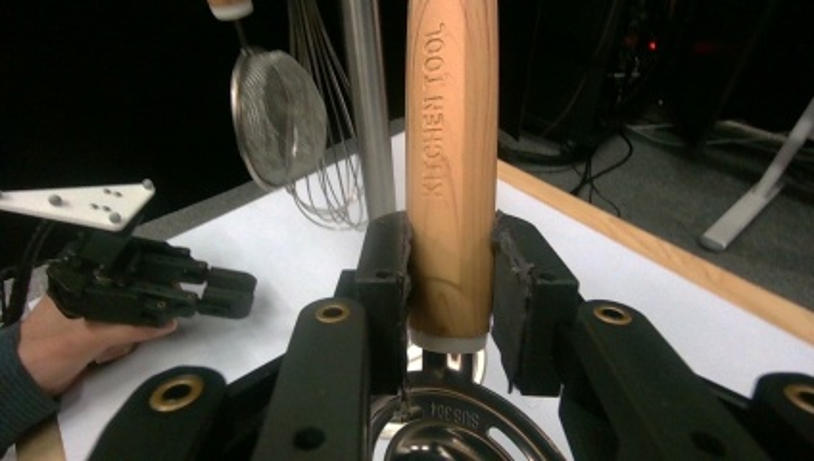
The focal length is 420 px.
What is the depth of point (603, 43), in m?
1.277
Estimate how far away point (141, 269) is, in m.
0.335
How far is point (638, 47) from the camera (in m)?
1.668
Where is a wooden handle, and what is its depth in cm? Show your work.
Pixel: (450, 25)
Edges: (407, 176), (494, 176)
Apparent size = 494 - 407 = 87 px
Real size ≈ 2.0 cm
Distance = focal length · real size / apparent size = 420 · 2.0 / 87 = 9.7 cm
